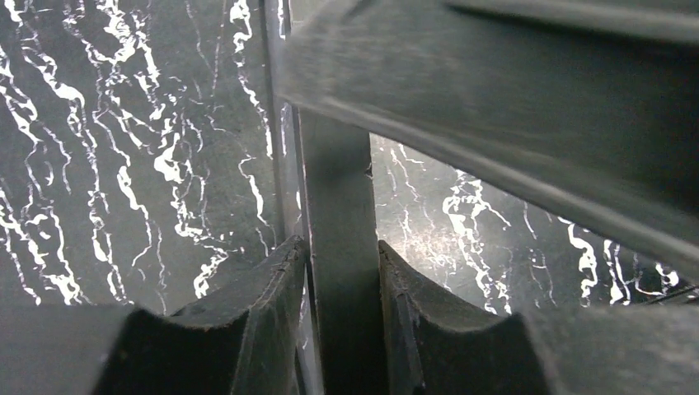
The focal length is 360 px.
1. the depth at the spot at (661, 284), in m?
0.47 m
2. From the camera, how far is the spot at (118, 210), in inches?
16 in
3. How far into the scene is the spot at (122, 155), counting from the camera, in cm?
42 cm
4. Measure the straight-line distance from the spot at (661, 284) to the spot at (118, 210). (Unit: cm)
70 cm
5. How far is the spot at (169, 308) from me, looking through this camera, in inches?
17 in
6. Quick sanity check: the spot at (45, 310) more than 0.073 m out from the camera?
no
